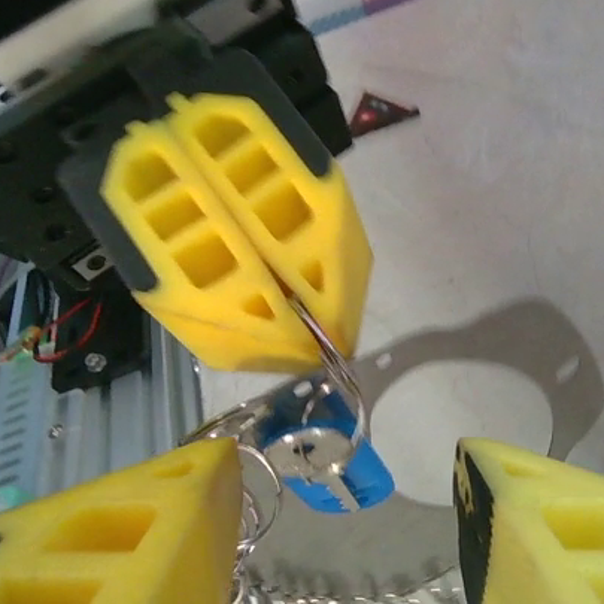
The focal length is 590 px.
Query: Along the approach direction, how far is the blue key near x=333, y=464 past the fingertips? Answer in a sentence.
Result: The fingertips would draw level with the blue key near x=333, y=464 after a forward move of 2.3 cm.
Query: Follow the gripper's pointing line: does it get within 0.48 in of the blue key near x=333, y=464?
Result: Nope
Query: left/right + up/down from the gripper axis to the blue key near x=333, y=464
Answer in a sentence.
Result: Aligning the claw with the blue key near x=333, y=464 in the gripper's frame takes 0.3 cm to the left and 2.3 cm down.
